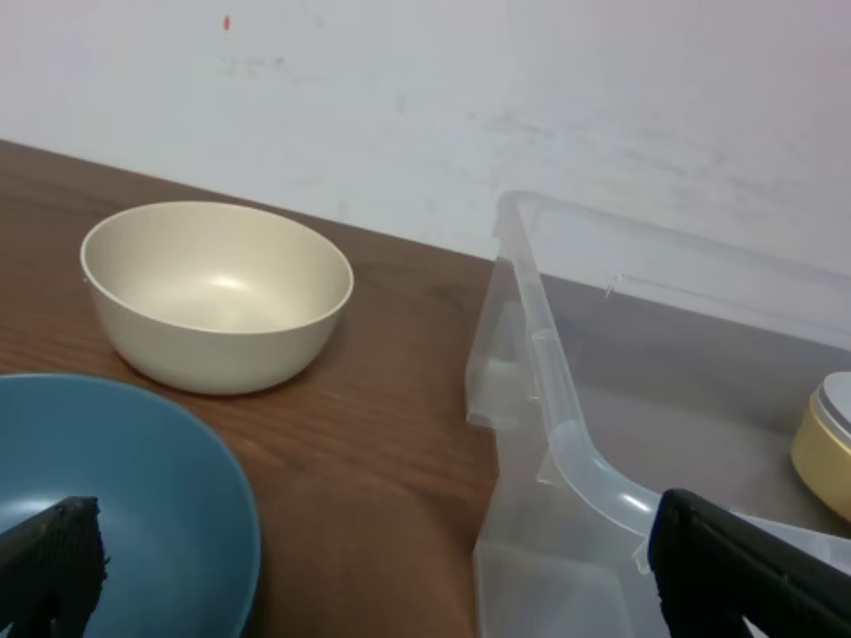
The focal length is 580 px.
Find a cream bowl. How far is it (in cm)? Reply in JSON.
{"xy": [222, 284], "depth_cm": 43.8}
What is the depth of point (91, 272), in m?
0.338
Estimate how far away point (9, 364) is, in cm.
33.9
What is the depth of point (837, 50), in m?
0.481
